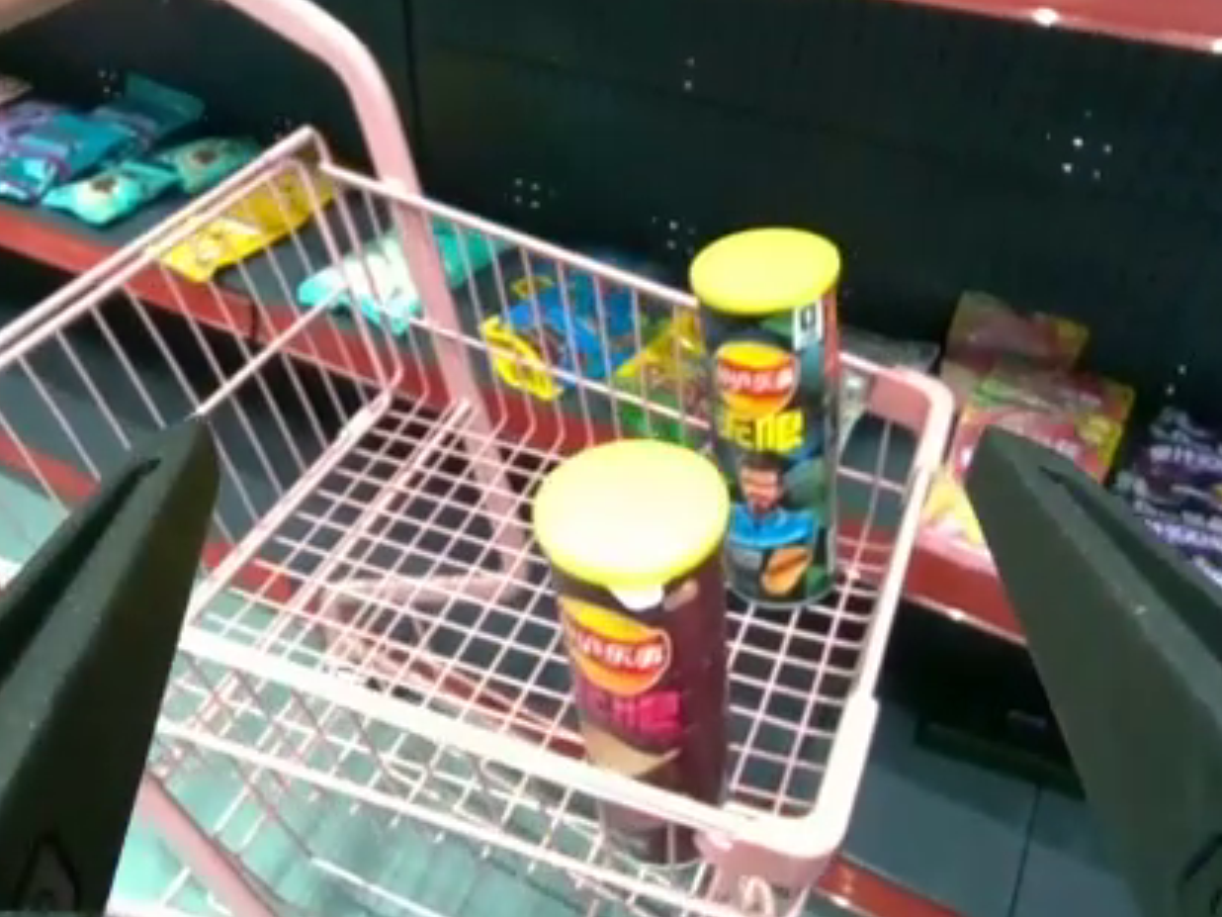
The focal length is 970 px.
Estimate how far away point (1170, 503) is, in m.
0.747
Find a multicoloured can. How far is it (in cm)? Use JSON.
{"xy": [769, 271], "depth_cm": 45.6}
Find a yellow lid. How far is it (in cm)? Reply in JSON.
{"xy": [630, 500], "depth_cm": 33.7}
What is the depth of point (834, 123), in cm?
87.2
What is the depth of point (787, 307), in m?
0.441
